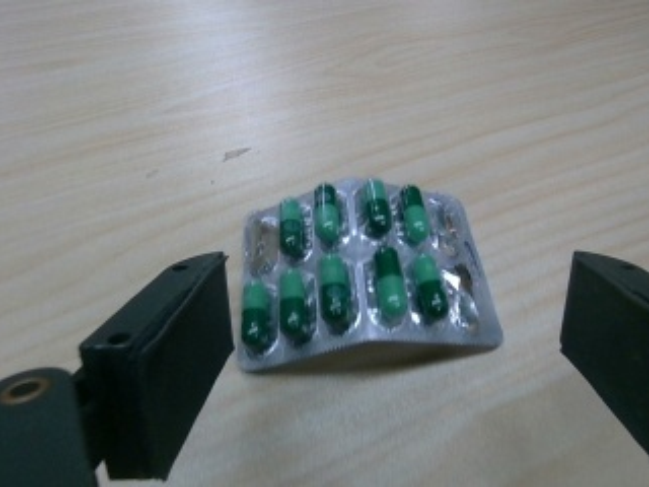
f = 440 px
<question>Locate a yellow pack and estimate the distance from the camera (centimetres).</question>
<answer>Can't see any yellow pack</answer>
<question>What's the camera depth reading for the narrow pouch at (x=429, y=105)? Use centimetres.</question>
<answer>Narrow pouch not visible</answer>
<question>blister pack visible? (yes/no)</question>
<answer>Yes</answer>
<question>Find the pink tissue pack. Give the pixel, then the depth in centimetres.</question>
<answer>Not visible</answer>
